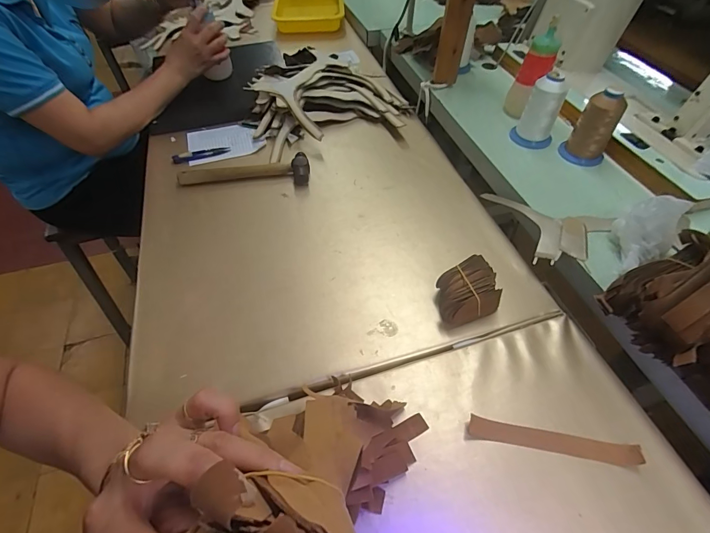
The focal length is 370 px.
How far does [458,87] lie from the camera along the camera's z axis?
2.415 ft

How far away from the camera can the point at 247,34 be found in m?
0.925

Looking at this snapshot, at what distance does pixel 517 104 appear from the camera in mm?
660

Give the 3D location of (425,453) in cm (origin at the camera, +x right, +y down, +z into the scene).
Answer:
(6.9, 18.5, 36.3)

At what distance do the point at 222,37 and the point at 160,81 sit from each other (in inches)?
6.18

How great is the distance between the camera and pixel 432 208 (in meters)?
0.579

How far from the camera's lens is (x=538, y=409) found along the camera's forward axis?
1.266ft

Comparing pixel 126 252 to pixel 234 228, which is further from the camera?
pixel 126 252

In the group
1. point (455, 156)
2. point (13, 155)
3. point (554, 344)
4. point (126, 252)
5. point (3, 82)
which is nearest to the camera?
point (554, 344)

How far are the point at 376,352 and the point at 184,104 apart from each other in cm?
61.0

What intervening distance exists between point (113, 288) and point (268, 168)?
980 millimetres

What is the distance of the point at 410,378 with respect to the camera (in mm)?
410

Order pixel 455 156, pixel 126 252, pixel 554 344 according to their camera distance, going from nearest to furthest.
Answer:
pixel 554 344 → pixel 455 156 → pixel 126 252

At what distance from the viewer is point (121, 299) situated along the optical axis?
128.4cm

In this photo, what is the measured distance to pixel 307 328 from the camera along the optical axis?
1.498ft

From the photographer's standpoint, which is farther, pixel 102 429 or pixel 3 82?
pixel 3 82

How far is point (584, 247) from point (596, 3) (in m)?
0.499

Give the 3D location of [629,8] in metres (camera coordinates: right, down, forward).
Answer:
(0.493, -0.463, 0.659)

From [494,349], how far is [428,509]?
0.602ft

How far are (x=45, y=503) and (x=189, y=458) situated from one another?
117.4 centimetres

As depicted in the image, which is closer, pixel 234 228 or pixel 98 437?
pixel 98 437

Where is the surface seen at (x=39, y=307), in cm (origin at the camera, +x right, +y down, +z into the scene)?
(-102.5, 13.3, 119.1)

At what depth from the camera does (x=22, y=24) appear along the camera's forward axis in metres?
0.556
